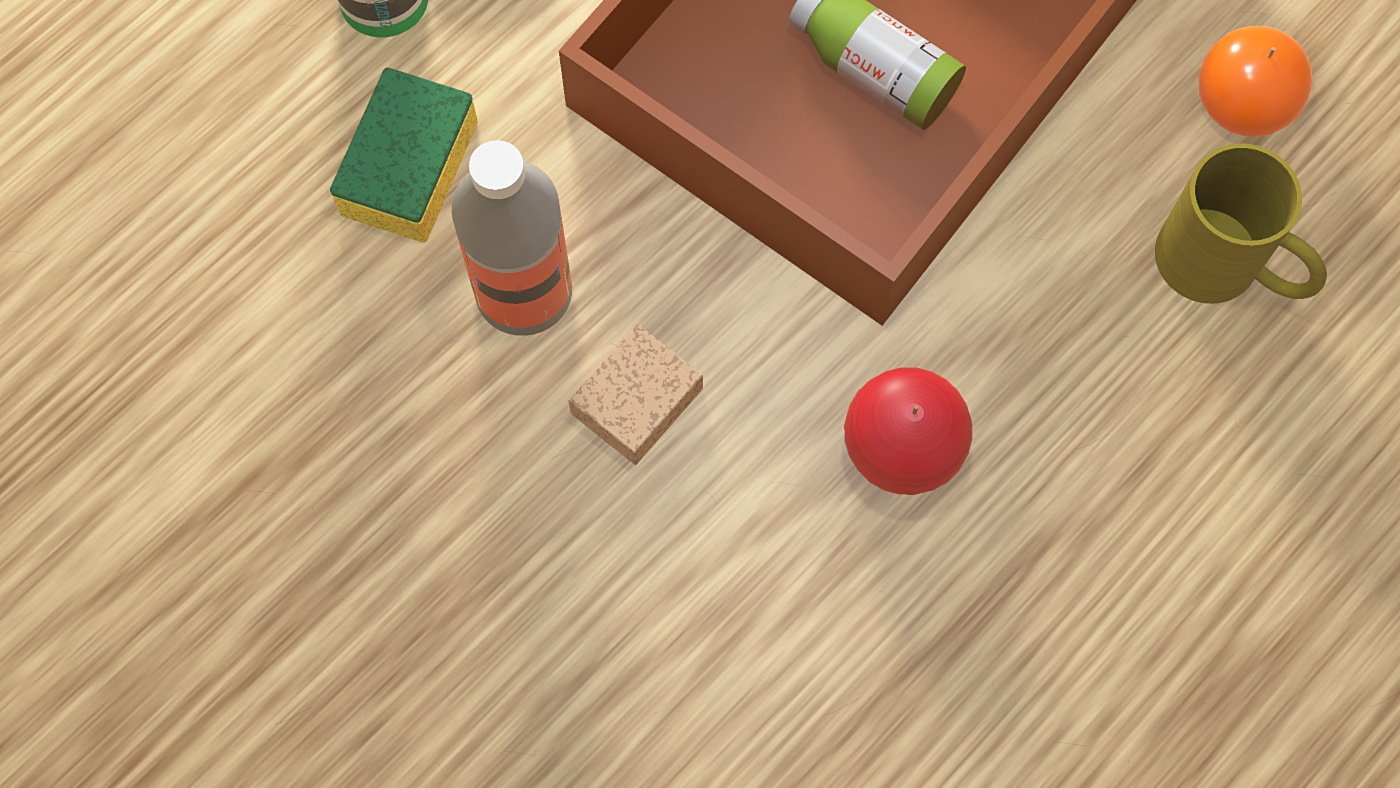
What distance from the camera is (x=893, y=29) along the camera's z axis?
49.41 inches

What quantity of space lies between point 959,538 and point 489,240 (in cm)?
34.4

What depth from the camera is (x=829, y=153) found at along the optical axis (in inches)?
50.34

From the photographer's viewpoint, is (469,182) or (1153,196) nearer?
(469,182)

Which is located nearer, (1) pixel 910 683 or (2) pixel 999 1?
(1) pixel 910 683

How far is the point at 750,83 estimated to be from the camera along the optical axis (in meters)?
1.29

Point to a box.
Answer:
(636,394)

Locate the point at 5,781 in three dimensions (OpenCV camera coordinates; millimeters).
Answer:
(-412, 230, 1146)

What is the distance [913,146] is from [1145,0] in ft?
0.65

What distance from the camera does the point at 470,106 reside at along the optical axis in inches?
49.51

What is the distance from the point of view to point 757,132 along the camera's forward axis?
1.28m

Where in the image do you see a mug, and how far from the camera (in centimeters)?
[1240,210], 125.0 centimeters

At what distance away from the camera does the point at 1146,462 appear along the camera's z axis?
47.75 inches

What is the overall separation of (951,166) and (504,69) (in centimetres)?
30.7

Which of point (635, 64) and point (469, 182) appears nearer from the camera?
point (469, 182)

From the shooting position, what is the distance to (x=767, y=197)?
1.19 m

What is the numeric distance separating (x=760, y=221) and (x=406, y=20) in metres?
0.28

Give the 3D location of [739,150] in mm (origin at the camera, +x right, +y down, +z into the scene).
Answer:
(26, -161, 1279)

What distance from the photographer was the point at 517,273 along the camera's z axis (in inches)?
44.96
